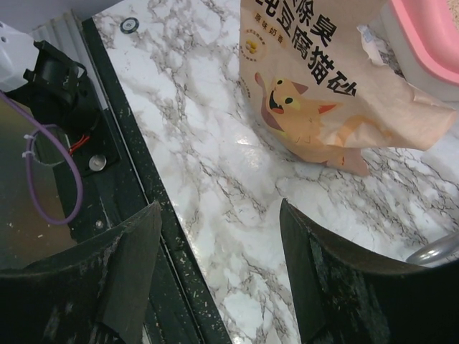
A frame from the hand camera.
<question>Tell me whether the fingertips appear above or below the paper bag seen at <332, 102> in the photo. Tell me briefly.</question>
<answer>The fingertips appear below the paper bag seen at <332, 102> in the photo.</answer>
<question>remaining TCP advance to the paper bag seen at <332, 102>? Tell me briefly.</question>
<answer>Around 158 millimeters to go.</answer>
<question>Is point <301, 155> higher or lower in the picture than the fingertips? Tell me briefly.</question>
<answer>Point <301, 155> is higher in the picture.</answer>
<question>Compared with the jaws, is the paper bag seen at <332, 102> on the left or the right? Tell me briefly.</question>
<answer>Going by the photo, right.</answer>
